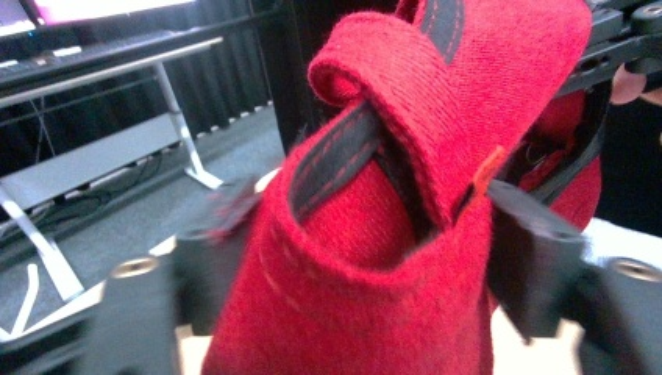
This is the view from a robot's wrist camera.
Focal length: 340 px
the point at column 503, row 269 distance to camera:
0.082 metres
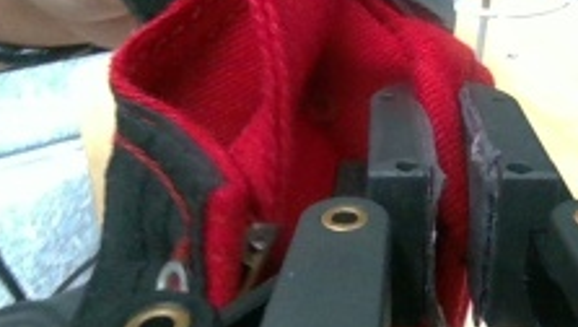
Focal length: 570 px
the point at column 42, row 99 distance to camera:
1.792 metres
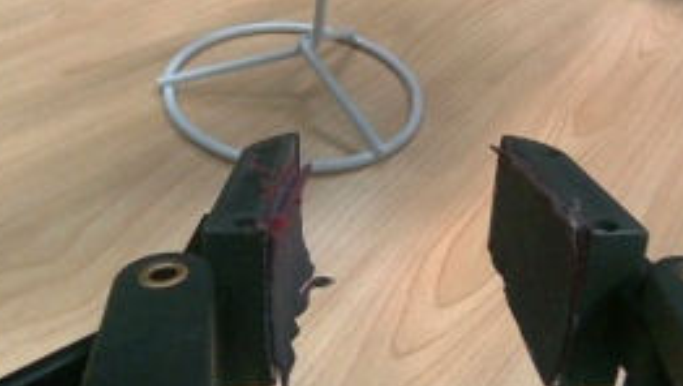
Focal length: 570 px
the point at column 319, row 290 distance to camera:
0.213 metres
